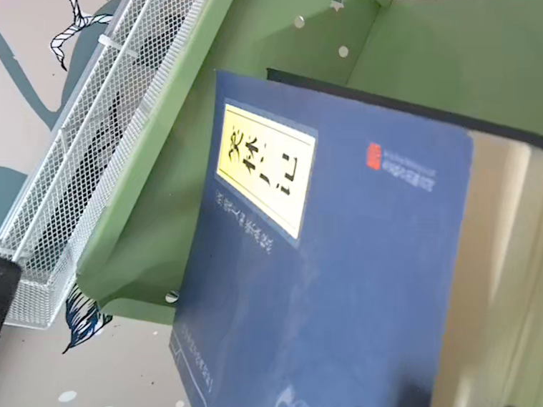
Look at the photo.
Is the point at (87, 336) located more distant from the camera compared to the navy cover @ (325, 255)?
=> yes
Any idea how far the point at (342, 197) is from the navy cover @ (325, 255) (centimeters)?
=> around 1.6 cm
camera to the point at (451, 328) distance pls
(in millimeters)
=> around 84 mm
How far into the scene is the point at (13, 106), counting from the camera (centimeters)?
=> around 57.3 cm
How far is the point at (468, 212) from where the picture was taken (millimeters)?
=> around 81 mm
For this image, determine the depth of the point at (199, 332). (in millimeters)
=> around 229 mm
